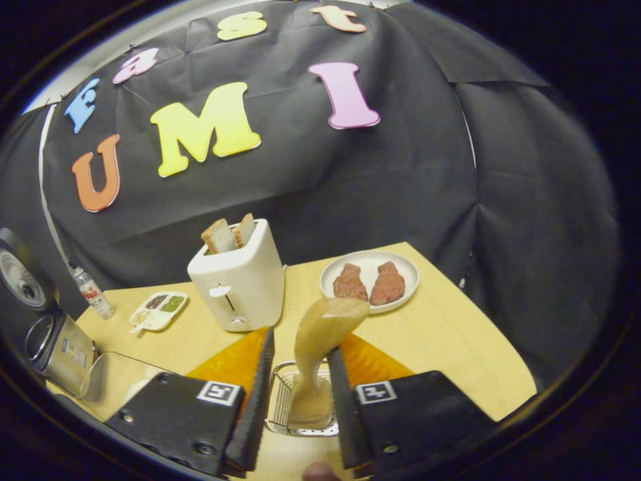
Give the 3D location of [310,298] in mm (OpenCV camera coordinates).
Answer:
(-17, 130, 408)

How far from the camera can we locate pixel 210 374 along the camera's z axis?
7.3 centimetres

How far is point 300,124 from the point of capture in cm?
53.6

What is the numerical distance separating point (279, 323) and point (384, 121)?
2.234 ft

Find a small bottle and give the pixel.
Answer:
(90, 293)

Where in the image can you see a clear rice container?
(117, 381)

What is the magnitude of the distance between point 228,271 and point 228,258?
2.6cm

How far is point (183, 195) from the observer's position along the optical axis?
0.549 metres

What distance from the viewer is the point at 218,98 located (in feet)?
1.566

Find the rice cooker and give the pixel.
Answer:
(61,348)

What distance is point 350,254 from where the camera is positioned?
0.496m

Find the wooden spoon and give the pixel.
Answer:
(324, 330)

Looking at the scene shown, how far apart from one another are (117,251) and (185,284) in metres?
0.390

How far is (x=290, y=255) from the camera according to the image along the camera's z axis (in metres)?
0.651

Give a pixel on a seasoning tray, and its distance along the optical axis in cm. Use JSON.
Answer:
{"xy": [157, 310], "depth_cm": 39.1}

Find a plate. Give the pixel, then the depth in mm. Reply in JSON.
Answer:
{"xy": [371, 263], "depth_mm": 476}

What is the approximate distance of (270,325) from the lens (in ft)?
1.116

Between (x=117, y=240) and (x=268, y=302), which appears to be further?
(x=117, y=240)

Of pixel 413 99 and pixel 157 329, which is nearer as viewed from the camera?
pixel 157 329

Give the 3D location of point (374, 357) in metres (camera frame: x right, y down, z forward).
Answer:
(0.031, 0.071, 0.099)

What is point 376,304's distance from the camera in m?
0.348

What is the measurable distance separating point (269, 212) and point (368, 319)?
0.428 m

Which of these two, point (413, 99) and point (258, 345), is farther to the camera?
point (413, 99)
